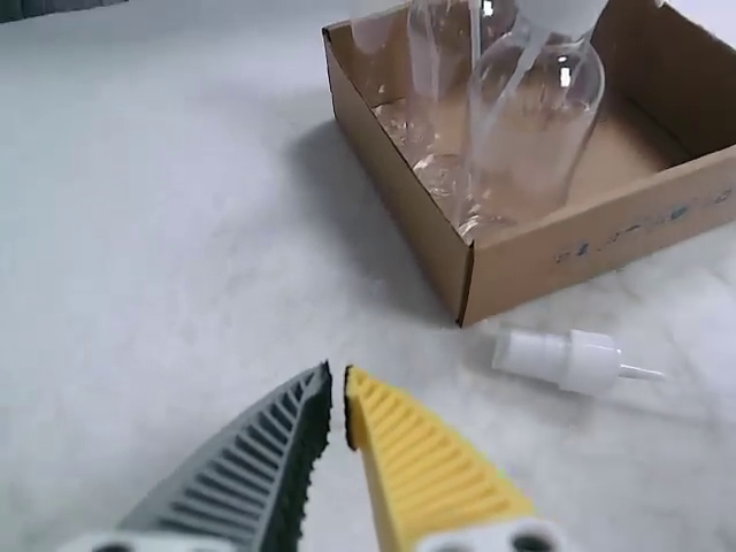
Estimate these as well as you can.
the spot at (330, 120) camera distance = 29.1 centimeters
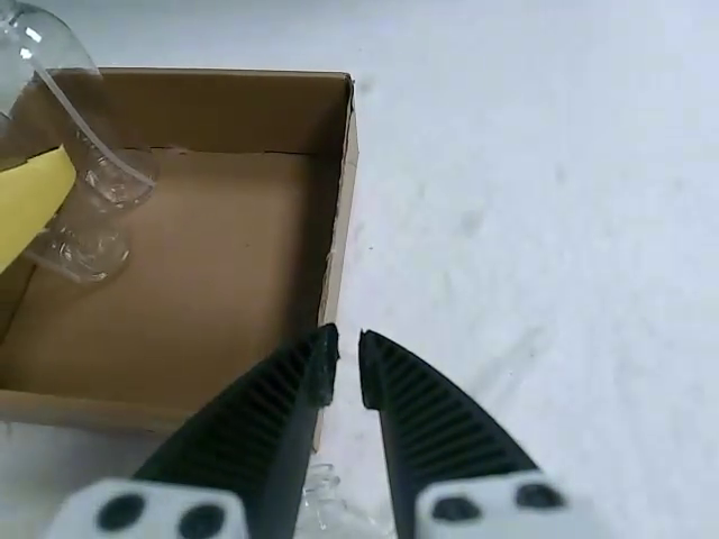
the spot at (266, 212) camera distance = 26.2 centimeters
